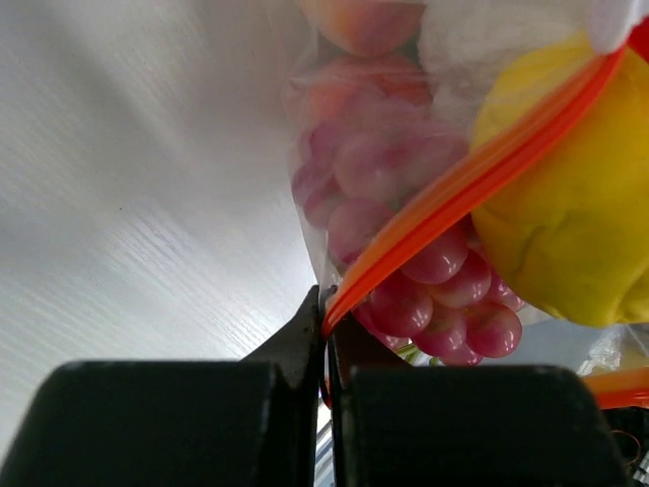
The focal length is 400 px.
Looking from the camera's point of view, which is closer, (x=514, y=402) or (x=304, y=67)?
(x=514, y=402)

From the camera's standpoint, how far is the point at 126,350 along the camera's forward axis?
200mm

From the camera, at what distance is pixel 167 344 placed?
21.3cm

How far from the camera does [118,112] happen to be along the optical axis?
166 mm

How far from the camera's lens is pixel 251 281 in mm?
233

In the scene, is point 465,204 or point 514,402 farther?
point 465,204

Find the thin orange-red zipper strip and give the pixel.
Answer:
(477,172)

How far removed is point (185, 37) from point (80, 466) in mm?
183

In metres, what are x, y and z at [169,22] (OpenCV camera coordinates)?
(-0.066, -0.092, 0.167)

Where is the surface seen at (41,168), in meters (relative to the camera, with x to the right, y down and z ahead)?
(-0.112, -0.028, 0.156)

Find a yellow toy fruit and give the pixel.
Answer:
(568, 224)

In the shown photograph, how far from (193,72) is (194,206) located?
0.204 ft

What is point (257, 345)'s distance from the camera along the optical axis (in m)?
0.249

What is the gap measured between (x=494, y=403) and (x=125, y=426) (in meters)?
0.030

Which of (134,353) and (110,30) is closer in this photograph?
(110,30)

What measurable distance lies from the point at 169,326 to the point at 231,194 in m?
0.078

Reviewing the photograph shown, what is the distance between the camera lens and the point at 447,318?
5.06 inches

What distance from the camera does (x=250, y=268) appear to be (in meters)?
0.229

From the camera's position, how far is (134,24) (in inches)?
6.30
